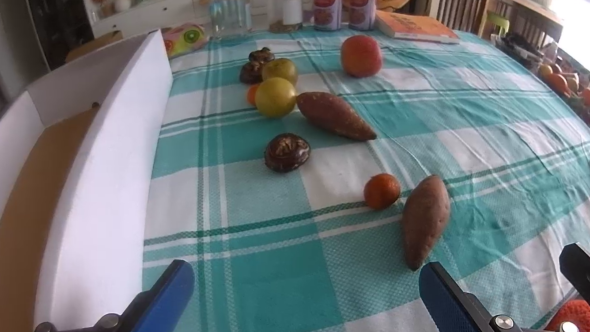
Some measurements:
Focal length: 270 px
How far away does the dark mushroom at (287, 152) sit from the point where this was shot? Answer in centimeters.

Roughly 25.8 cm.

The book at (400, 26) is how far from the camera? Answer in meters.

Roughly 0.541 m.

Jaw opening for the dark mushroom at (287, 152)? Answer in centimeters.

Roughly 4.4 cm.

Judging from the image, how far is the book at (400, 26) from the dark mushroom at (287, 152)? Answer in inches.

Roughly 20.0 in.

